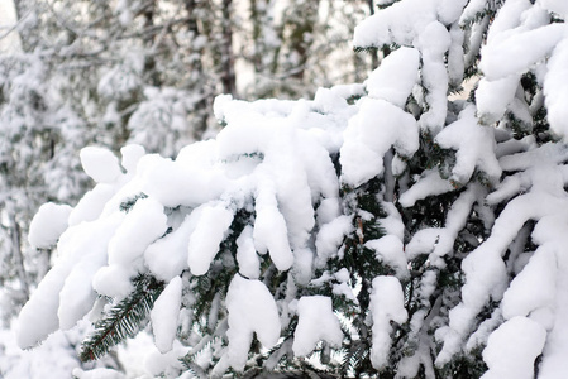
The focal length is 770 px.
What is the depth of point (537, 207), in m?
0.98
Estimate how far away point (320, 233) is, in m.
1.00
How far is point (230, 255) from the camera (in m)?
0.99
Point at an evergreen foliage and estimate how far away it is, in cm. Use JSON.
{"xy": [123, 318], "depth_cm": 95.3}
